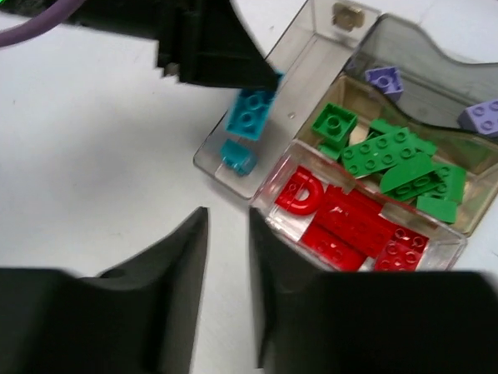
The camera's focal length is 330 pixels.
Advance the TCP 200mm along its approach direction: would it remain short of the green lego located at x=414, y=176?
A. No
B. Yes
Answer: A. No
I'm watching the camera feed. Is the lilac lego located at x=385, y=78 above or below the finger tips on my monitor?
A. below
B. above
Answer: B. above
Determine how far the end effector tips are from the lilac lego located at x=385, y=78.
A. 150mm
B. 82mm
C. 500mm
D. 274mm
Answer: D. 274mm
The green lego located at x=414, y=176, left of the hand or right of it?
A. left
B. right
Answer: B. right
